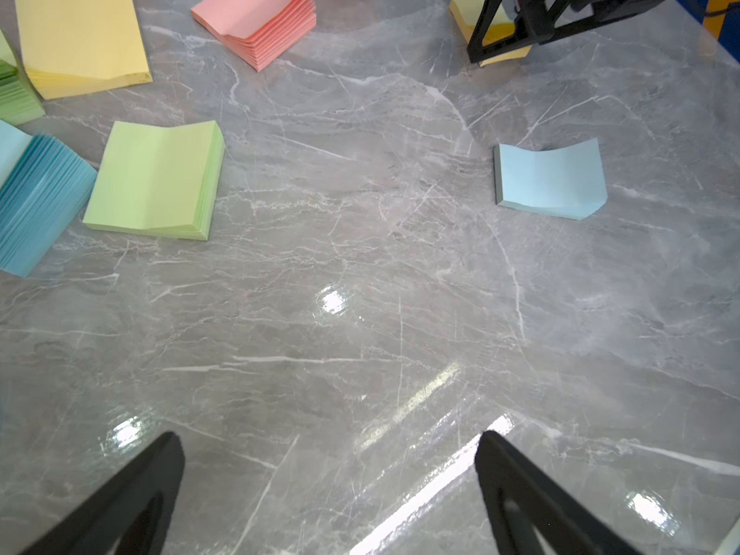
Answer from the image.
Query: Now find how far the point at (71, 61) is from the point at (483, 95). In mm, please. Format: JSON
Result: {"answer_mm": 337}
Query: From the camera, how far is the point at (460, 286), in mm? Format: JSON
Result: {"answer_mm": 244}
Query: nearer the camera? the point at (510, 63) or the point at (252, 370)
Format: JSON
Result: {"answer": "point at (252, 370)"}
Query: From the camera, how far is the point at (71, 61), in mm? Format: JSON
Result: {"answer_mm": 195}
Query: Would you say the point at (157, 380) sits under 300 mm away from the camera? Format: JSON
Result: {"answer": true}
